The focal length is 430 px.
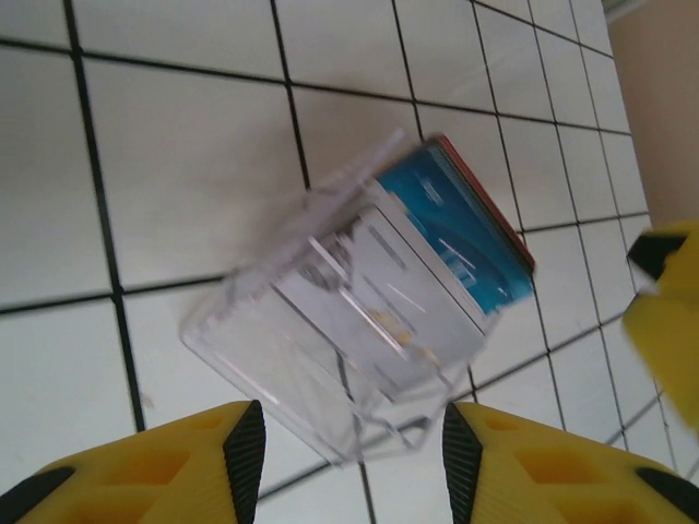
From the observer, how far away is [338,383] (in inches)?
8.80

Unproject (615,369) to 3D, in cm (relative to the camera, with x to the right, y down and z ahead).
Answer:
(25.9, 10.2, 41.4)

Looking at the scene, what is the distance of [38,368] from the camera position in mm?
152

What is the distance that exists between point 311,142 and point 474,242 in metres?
0.107

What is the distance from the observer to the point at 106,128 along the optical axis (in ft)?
0.581

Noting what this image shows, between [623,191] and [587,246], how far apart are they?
0.130 meters

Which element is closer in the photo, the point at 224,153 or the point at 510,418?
the point at 510,418

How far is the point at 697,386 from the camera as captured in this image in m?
0.117

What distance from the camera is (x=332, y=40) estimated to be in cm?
25.9

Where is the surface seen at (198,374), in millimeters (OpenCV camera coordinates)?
(-64, 47, 184)

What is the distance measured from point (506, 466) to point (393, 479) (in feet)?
0.639

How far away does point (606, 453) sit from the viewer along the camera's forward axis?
0.067 m

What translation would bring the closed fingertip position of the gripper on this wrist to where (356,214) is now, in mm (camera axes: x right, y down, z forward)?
(2, -54, 82)

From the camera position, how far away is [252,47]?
22.5 centimetres

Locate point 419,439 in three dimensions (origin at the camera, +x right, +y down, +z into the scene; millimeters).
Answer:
(42, 102, 251)

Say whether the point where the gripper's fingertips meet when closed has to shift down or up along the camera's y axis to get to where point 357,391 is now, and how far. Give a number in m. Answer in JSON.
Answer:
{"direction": "down", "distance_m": 0.033}

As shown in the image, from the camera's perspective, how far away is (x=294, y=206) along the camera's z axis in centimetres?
22.6

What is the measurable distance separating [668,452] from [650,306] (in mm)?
457

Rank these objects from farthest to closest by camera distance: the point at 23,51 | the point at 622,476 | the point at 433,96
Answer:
the point at 433,96 → the point at 23,51 → the point at 622,476

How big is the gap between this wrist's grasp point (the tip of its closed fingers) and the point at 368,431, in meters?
0.148

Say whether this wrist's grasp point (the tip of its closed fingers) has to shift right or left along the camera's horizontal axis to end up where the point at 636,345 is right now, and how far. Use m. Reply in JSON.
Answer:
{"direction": "right", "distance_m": 0.089}

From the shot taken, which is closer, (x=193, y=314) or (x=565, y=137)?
(x=193, y=314)

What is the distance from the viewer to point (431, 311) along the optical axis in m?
0.185

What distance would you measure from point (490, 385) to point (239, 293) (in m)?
0.192

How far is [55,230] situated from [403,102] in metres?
0.218

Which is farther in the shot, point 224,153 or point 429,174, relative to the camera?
point 224,153

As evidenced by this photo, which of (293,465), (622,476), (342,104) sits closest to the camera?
(622,476)
